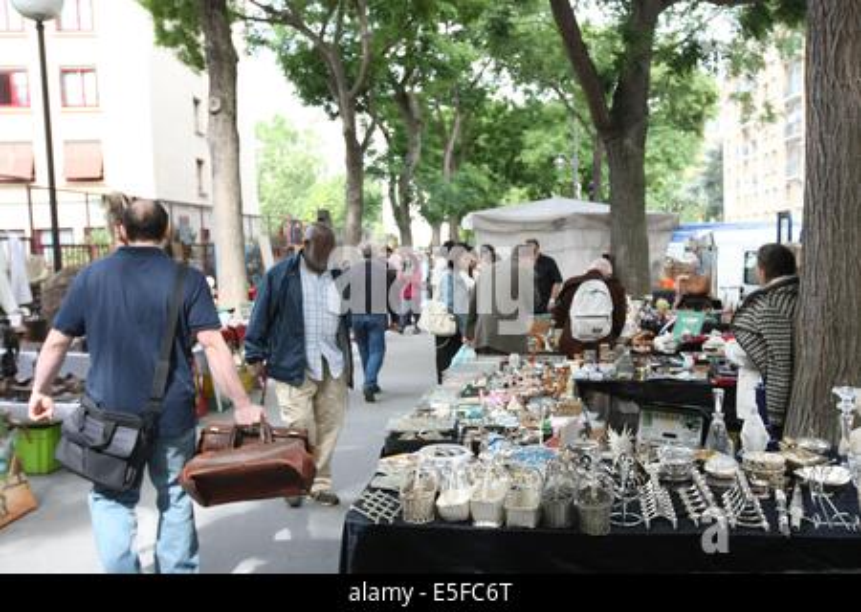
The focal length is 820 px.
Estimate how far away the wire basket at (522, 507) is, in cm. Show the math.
Endpoints: (522, 487), (522, 527)
True size ~ 14.0 cm
Size in pixels = 527 - 487 = 40 px
Depth = focal length * true size / size in pixels = 820 * 14.0 / 40 = 287.0 cm
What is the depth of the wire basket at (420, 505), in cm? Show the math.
Endpoints: (400, 505), (435, 505)
True size ~ 12.1 cm
Size in pixels = 435 - 400 = 35 px
Depth = focal length * true size / size in pixels = 820 * 12.1 / 35 = 283.5 cm
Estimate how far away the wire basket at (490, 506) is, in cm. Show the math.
Endpoints: (488, 479), (488, 527)
True size ~ 16.9 cm
Size in pixels = 527 - 479 = 48 px
Depth = focal length * true size / size in pixels = 820 * 16.9 / 48 = 288.7 cm
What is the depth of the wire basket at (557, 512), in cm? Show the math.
Endpoints: (553, 492), (553, 529)
True size ~ 12.6 cm
Size in pixels = 529 - 492 = 37 px
Depth = focal length * true size / size in pixels = 820 * 12.6 / 37 = 279.2 cm
